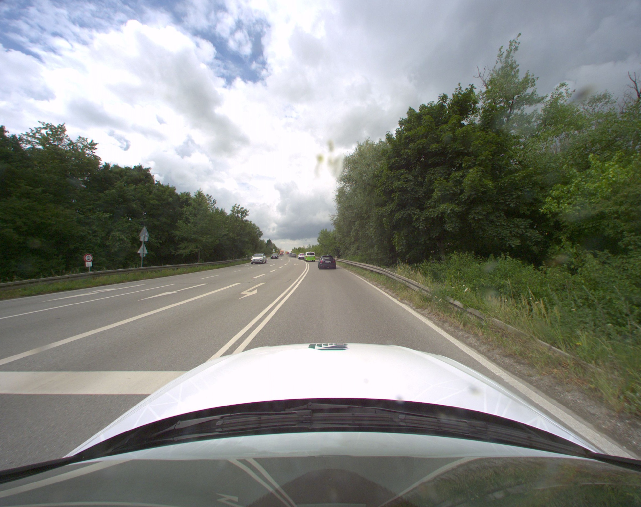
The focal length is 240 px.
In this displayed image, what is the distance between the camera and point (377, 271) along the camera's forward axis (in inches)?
552

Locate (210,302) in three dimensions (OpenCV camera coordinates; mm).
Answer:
(-3742, 1625, 7815)

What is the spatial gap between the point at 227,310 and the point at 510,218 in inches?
506

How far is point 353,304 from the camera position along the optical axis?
7.07 metres

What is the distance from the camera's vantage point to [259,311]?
649 centimetres

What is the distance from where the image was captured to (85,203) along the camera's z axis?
81.6 ft

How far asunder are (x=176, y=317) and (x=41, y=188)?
2925 cm

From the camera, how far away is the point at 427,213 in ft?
40.7

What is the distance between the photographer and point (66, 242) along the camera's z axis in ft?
71.2

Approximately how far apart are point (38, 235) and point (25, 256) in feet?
6.87

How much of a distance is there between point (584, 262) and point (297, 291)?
8.48 m

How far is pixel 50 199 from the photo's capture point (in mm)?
20872

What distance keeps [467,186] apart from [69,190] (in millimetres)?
35764

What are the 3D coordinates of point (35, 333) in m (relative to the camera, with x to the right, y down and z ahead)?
(-5.92, 1.64, 4.91)

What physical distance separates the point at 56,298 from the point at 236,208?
41.6 meters

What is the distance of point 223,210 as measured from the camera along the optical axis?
204 feet

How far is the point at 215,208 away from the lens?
50.5 metres

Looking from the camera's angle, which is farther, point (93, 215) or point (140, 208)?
point (140, 208)

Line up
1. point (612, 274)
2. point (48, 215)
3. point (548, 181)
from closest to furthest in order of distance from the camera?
1. point (612, 274)
2. point (548, 181)
3. point (48, 215)

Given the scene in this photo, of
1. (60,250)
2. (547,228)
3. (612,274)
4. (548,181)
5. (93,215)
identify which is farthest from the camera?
(93,215)

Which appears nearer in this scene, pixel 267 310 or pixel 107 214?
pixel 267 310

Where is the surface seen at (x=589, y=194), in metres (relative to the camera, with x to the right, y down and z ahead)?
(9.75, -2.08, 8.85)

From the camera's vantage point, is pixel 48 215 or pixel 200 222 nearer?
pixel 48 215
